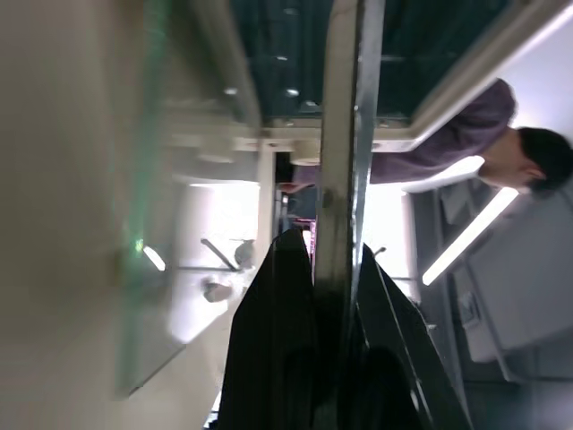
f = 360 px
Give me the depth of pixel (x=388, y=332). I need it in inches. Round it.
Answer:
Around 2 inches.
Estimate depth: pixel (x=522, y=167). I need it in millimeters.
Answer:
Around 906 millimeters.
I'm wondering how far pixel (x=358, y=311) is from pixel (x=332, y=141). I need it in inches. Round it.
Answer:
Around 1 inch.
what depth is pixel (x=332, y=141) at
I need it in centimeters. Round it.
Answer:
Around 6 centimeters.
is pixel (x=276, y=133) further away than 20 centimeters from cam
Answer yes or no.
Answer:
Yes.
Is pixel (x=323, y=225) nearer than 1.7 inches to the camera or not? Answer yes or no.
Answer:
No.
